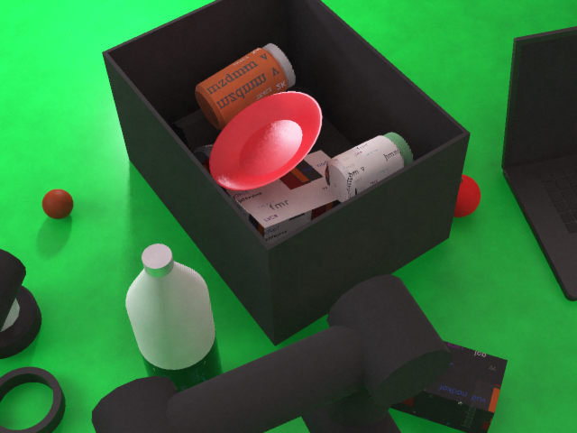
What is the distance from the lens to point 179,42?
126.0 centimetres

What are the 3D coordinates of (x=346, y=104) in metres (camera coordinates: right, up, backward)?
(0.087, 0.167, -1.323)

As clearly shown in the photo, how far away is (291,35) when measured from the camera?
4.491ft

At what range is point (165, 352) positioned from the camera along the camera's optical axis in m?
0.946

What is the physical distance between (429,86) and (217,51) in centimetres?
36.2

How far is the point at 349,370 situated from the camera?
76.6 centimetres

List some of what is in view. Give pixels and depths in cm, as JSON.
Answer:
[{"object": "ball", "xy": [58, 204], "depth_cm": 127.0}, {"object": "plate", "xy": [265, 141], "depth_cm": 118.8}, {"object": "jar", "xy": [244, 84], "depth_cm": 123.1}]

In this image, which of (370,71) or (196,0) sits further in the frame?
(196,0)

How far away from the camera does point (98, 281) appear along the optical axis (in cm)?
123.5

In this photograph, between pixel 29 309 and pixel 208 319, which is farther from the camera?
pixel 29 309

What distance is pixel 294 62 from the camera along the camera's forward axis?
1.407 meters

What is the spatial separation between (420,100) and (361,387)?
48.0 centimetres

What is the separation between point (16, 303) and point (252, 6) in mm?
536

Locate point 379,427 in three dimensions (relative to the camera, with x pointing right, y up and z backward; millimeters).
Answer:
(87, -201, -850)

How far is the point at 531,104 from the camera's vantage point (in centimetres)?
125.9

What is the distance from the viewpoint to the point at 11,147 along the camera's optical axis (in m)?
1.391

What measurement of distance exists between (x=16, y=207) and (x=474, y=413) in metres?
0.723

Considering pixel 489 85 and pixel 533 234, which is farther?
pixel 489 85
